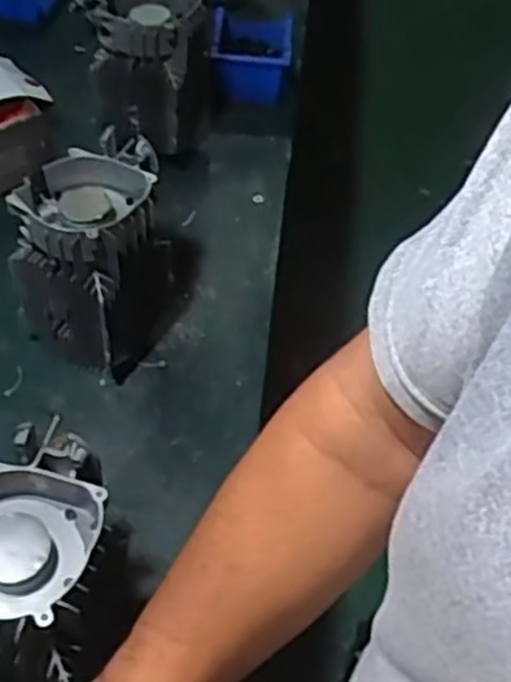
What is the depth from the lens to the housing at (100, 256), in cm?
86.6
